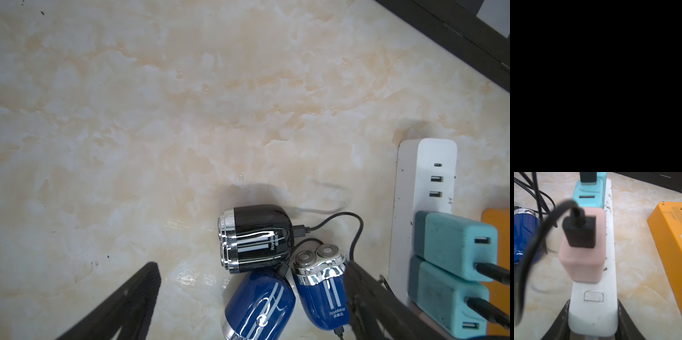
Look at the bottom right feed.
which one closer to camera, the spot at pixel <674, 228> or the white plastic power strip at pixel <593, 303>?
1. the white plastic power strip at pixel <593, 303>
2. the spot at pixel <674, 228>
1
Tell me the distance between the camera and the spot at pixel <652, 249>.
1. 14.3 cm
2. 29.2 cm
1
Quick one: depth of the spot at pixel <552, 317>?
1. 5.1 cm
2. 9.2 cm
2
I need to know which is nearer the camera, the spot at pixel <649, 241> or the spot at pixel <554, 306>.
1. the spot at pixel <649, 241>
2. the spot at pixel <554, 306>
2
